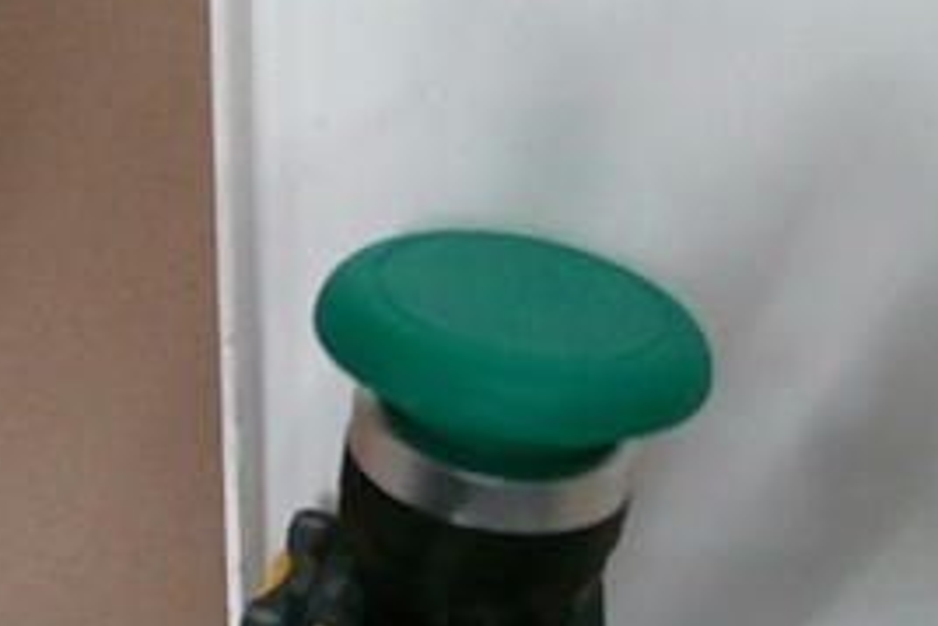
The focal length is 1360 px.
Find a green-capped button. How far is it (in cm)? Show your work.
Pixel: (516, 354)
Opposite edges: (334, 353), (708, 353)
Apparent size = 708 - 334 = 374 px
True size ≈ 3.6 cm
Distance from the camera = focal length * true size / apparent size = 1360 * 3.6 / 374 = 13.1 cm
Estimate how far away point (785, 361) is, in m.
0.182
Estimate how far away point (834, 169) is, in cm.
17.3
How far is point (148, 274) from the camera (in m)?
0.239
